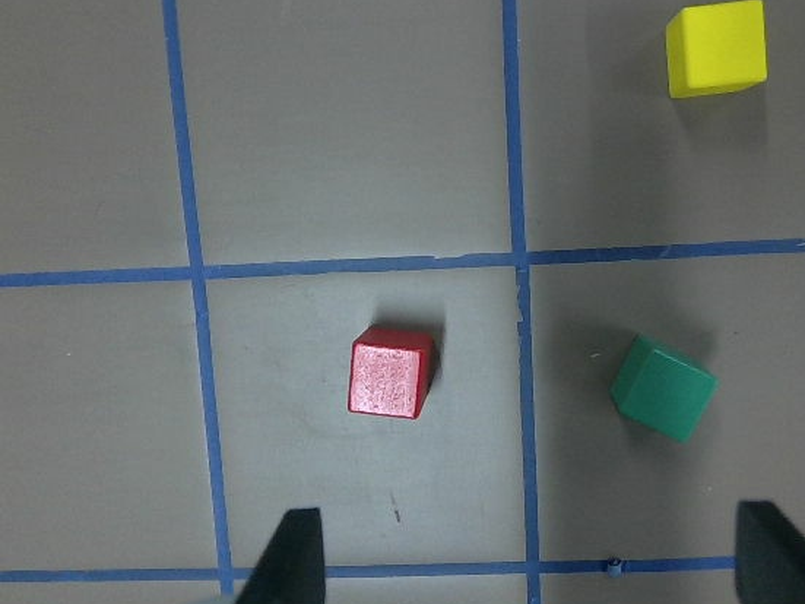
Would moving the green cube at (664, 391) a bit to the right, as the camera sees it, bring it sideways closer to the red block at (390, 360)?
no
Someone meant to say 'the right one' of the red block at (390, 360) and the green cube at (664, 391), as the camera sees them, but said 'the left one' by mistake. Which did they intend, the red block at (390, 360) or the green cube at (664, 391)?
the green cube
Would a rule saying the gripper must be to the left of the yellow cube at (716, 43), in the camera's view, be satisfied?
yes
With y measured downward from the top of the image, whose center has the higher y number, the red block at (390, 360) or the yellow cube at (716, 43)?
the red block
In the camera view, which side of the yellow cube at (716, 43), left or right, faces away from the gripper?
right
